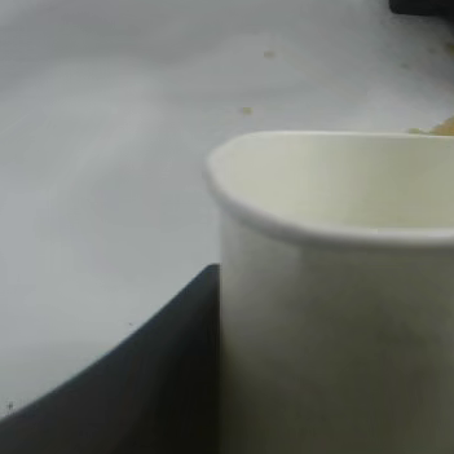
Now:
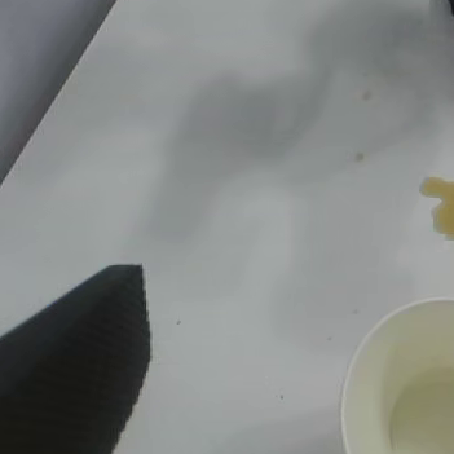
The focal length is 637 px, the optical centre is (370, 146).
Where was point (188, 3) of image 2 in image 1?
out of view
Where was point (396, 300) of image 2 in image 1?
hidden
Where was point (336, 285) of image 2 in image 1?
[167, 249]
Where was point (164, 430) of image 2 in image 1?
out of view
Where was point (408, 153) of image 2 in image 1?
[312, 119]
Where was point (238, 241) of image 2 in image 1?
[26, 168]
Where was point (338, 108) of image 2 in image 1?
[229, 58]
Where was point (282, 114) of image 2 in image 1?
[150, 49]
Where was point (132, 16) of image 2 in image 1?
out of view
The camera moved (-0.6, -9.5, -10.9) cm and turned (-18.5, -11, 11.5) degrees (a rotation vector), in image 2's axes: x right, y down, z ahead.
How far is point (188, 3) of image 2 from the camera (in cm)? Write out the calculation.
In image 1: out of view, so can't triangulate
Estimated depth ~ 42.4 cm
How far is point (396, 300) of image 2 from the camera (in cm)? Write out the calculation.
In image 1: hidden, so can't triangulate
Estimated depth ~ 31.1 cm
